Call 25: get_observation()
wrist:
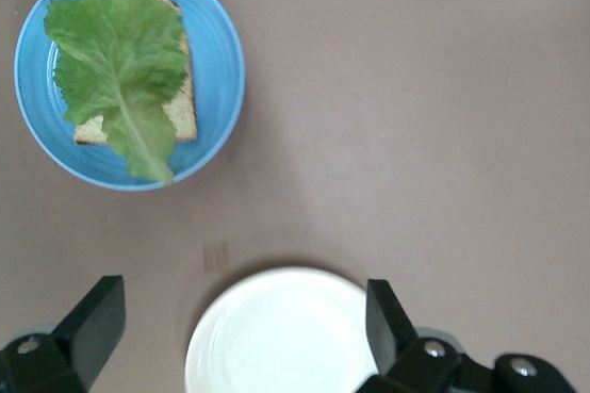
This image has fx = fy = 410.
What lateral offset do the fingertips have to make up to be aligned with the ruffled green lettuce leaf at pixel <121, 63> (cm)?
left 11.5 centimeters
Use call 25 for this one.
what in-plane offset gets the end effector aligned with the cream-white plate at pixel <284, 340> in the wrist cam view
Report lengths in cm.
right 2.1 centimeters, then down 15.5 centimeters
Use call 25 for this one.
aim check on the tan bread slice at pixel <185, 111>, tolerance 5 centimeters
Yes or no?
no
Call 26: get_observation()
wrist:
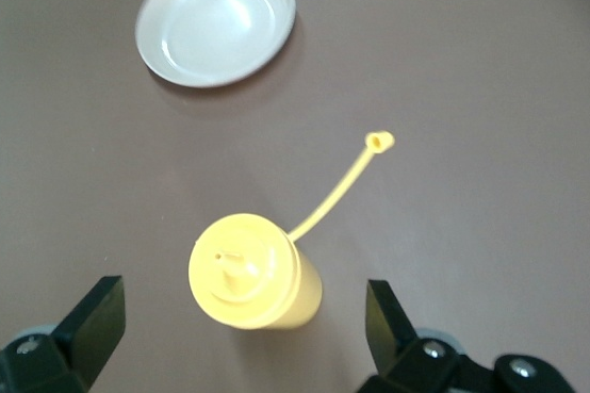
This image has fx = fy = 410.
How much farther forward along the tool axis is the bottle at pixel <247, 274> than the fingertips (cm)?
5.0 centimeters
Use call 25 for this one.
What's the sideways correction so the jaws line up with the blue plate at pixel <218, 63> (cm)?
left 3.8 centimeters
